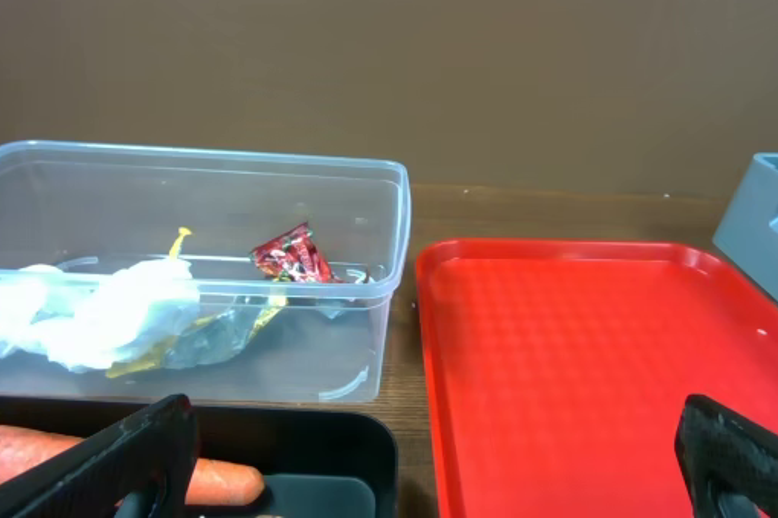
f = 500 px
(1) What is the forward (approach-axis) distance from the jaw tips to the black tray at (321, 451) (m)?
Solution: 0.115 m
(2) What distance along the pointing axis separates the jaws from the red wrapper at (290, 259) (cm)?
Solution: 29.7 cm
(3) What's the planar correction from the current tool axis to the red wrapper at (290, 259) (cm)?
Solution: Left by 12.7 cm and down by 12.2 cm
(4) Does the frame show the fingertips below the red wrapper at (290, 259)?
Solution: Yes
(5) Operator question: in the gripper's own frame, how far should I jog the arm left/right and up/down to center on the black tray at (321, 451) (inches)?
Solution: Left by 2.5 in and down by 5.5 in
